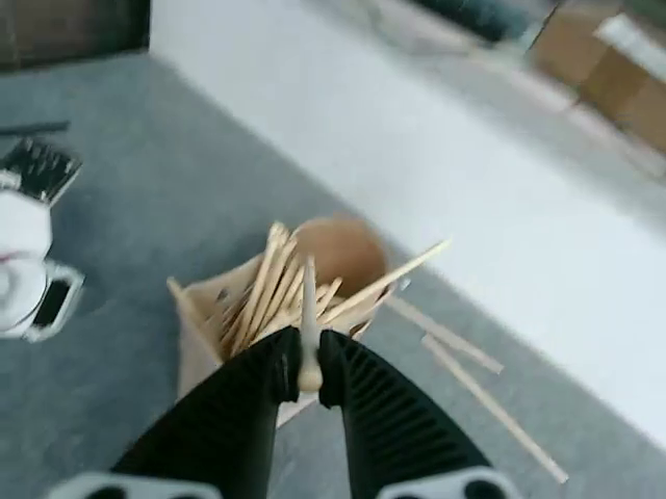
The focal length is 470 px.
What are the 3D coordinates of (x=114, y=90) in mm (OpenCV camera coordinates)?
(-299, -205, 608)

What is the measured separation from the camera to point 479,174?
49.8 centimetres

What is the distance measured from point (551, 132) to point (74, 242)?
0.46 meters

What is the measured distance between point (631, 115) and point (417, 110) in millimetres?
206

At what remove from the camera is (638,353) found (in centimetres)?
48.4

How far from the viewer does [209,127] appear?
2.044ft

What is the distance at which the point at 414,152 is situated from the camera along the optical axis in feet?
1.75

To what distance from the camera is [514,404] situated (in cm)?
49.4

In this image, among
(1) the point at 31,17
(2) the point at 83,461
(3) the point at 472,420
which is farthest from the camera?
(1) the point at 31,17

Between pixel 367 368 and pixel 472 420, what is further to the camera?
pixel 472 420

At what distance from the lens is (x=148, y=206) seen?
506 millimetres

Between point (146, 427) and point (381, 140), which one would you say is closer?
point (146, 427)

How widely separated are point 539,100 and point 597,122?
2.02 inches

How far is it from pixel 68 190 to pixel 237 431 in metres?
0.49

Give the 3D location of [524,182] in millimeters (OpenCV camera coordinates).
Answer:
(179, -68, 472)

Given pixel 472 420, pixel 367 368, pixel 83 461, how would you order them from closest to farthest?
pixel 367 368 < pixel 83 461 < pixel 472 420

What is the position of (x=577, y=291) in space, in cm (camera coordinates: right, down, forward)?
(24.1, 4.4, 49.3)

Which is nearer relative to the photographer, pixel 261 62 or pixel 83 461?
pixel 83 461

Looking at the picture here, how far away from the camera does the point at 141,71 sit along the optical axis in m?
0.65

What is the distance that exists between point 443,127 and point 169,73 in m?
0.41

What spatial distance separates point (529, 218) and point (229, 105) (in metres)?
0.43

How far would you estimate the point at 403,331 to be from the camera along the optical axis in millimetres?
509

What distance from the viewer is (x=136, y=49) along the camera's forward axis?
711 mm
